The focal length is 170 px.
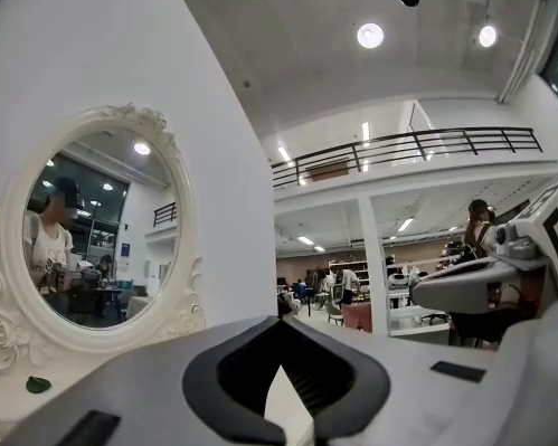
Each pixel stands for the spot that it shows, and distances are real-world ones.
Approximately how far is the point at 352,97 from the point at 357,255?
17.096 feet

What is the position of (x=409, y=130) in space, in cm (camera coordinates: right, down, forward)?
(388.2, -280.4, 394.1)

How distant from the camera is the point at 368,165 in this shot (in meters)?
3.215

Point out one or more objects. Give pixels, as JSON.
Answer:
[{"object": "mirror", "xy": [90, 238]}]

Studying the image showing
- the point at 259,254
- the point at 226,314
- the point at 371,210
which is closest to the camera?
the point at 226,314

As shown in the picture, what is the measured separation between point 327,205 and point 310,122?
2.651 meters

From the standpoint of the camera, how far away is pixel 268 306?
1063mm

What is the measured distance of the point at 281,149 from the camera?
5062 mm

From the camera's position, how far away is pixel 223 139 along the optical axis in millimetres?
882

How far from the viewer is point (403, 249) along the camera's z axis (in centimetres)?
421.3

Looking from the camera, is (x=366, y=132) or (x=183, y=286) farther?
(x=366, y=132)

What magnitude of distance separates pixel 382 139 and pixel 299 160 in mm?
1959

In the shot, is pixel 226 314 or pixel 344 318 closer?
pixel 226 314

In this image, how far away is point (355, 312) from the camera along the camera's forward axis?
2.700m

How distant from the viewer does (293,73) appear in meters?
3.291

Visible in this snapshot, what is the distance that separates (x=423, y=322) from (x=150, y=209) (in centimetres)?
468.4

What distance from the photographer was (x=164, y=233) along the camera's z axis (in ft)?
1.666

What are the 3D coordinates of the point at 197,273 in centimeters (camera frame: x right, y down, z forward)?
(-29.3, 17.9, 55.5)
